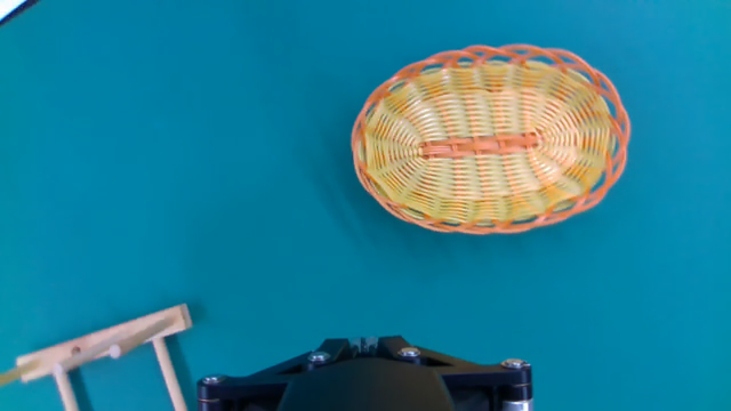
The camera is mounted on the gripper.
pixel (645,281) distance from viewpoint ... 0.45 metres
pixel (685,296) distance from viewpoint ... 0.45 metres
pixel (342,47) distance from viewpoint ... 0.46 metres
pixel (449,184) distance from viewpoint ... 0.45 metres
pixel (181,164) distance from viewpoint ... 0.47 metres
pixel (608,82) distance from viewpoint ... 0.41 metres
